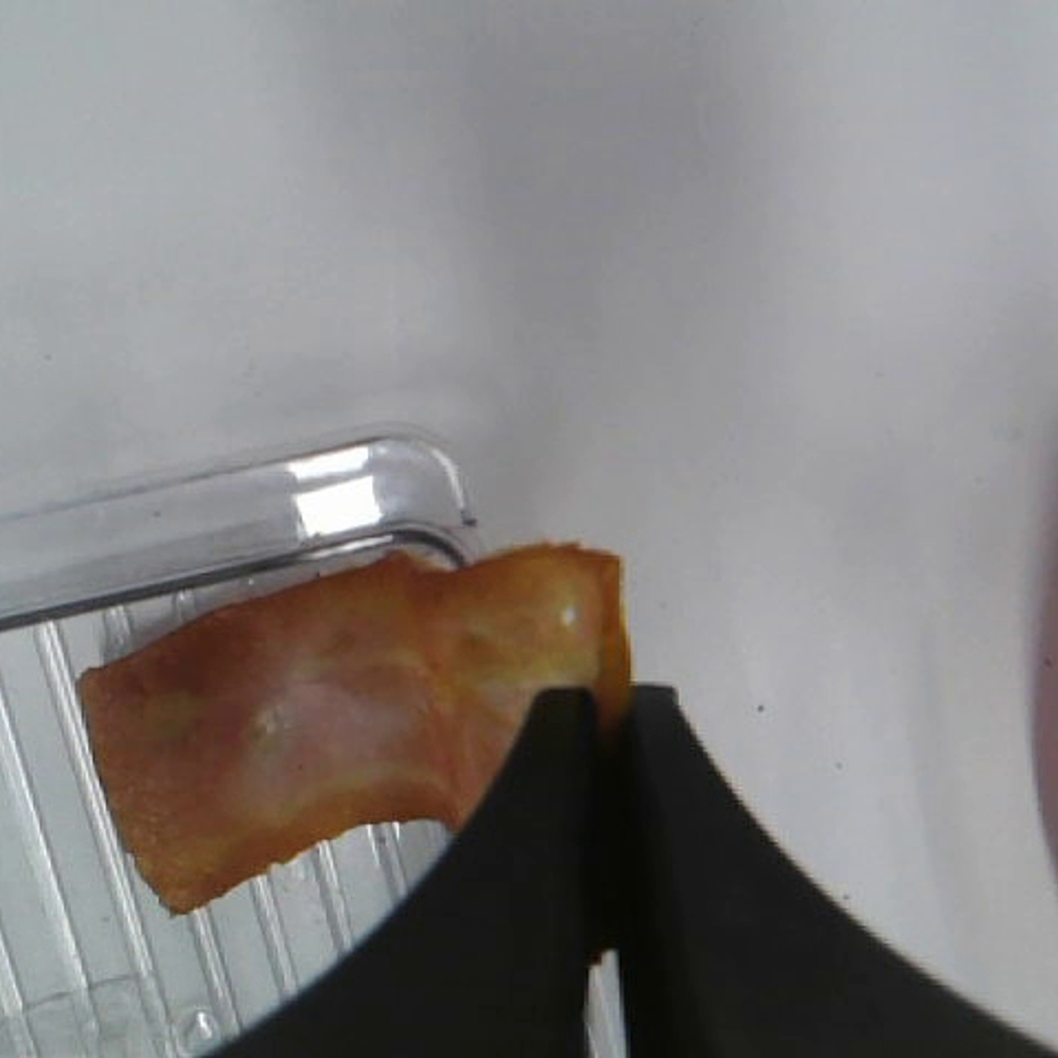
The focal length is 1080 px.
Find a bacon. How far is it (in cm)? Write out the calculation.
Location: (333, 704)
Endpoints: (330, 576), (405, 818)
Size in pixels = sqrt((405 - 330)^2 + (818 - 576)^2) = 253 px
Actual size: about 4.3 cm
Depth = focal length * actual size / size in pixels = 1080 * 4.3 / 253 = 18.4 cm
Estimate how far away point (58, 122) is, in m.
0.17
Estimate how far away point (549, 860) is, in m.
0.08
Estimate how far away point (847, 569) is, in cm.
19.4
